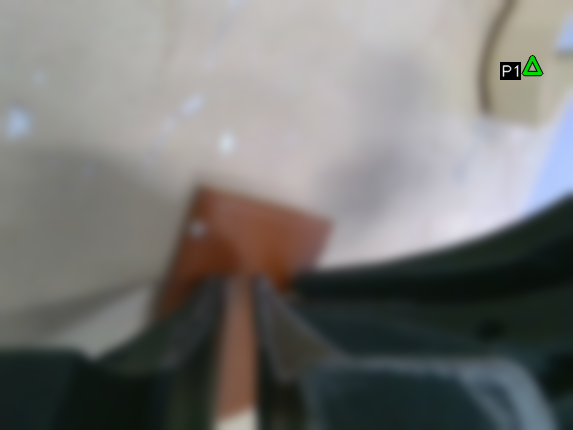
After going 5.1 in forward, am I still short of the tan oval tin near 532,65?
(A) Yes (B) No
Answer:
A
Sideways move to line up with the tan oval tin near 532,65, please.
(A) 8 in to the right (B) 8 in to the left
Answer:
A
